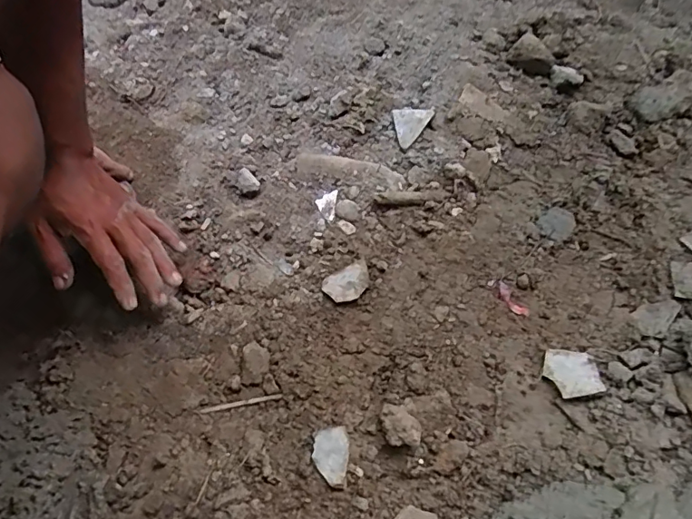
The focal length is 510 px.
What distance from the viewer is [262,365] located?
0.542 metres

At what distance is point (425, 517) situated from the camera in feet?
1.549

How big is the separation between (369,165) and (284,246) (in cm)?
14.2

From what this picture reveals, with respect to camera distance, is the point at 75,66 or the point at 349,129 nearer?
the point at 75,66

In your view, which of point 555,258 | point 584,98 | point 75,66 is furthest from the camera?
point 584,98

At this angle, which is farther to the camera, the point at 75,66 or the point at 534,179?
the point at 534,179

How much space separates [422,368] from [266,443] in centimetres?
17.6

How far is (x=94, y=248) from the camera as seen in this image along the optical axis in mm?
499

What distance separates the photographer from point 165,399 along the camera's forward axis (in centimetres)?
51.9

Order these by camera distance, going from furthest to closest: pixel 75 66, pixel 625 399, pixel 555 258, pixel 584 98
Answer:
pixel 584 98 > pixel 555 258 > pixel 625 399 > pixel 75 66

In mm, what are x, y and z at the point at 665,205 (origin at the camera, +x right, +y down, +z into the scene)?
(382, -65, 607)

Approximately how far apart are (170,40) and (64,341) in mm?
448

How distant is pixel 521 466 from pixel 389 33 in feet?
1.881

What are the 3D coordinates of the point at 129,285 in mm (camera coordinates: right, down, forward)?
(-216, 26, 511)

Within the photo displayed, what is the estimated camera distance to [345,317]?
0.563 metres

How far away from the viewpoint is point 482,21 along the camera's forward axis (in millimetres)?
734

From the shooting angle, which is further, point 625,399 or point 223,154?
point 223,154

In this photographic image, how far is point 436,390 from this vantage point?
20.91 inches

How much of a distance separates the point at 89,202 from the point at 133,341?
152 millimetres

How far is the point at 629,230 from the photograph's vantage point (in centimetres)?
59.6

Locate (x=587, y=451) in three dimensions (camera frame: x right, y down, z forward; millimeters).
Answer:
(242, 192, 510)

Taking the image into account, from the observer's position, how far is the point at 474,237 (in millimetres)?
588

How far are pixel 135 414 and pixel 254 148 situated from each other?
1.115 ft
